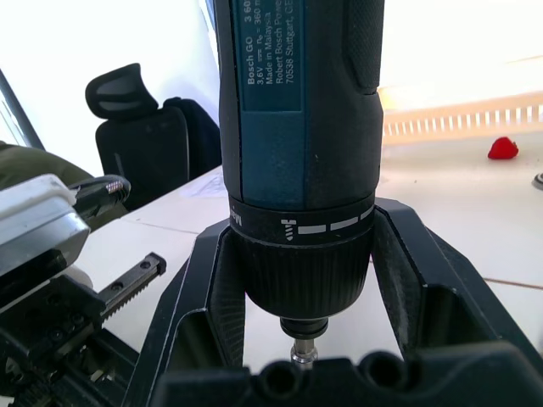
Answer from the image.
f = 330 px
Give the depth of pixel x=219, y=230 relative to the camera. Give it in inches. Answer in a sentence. The camera is 3 in from pixel x=219, y=230.
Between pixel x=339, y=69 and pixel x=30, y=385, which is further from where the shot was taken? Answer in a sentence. Pixel x=30, y=385 lies farther out.
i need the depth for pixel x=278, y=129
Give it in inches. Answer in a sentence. The camera is 3 in from pixel x=278, y=129.
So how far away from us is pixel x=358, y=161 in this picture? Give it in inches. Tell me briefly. 3 in from the camera.
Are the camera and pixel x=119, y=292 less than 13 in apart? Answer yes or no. Yes
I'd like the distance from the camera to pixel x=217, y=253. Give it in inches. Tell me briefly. 3 in, roughly.
